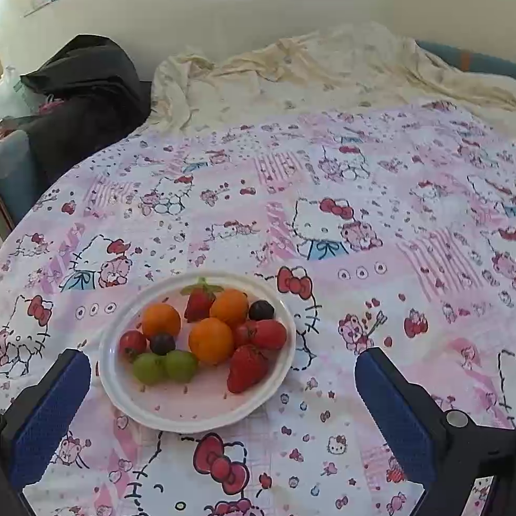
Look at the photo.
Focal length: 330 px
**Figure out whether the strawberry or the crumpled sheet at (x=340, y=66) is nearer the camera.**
The strawberry, by the look of it.

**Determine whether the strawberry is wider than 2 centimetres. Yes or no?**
yes

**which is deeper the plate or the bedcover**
The more distant is the bedcover.

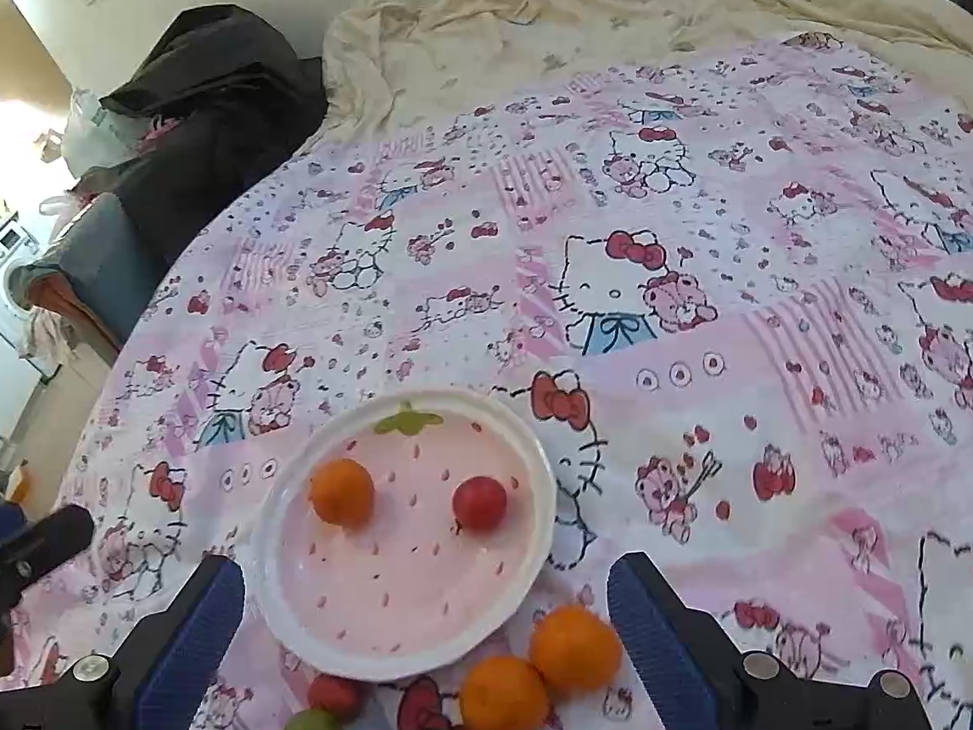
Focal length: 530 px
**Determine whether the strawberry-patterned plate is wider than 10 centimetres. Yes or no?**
yes

